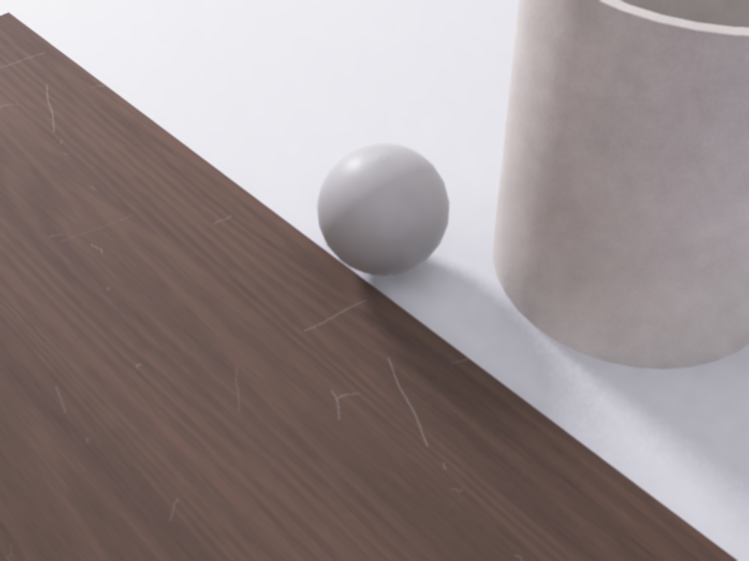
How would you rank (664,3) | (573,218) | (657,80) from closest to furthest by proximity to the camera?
(657,80) < (573,218) < (664,3)

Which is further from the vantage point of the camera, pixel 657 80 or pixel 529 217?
pixel 529 217

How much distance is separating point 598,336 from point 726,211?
5.5 cm

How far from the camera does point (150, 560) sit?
22.4 centimetres

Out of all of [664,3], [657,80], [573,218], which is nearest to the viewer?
[657,80]

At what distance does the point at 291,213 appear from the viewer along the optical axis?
12.25 inches

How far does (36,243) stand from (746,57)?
21.8 centimetres

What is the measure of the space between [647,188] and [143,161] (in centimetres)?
18.4

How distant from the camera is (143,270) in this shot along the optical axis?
0.291 m

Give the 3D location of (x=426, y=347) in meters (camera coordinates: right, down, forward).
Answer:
(0.015, 0.019, 0.268)

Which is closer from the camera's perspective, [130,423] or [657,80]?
[657,80]

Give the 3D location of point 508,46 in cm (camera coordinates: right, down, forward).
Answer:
(5.5, -9.5, 37.9)

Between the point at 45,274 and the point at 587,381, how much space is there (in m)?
0.168

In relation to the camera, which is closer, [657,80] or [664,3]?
[657,80]

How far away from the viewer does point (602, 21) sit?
0.652ft

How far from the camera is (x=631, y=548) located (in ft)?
0.735

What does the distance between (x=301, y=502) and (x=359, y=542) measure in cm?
1.8

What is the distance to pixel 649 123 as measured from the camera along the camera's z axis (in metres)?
0.207

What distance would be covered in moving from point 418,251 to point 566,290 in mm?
44

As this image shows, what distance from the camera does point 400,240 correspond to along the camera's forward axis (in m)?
0.263

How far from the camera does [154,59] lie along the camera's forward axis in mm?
376

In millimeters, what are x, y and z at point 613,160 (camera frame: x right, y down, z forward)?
(56, -28, 219)

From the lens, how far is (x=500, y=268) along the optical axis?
284 mm
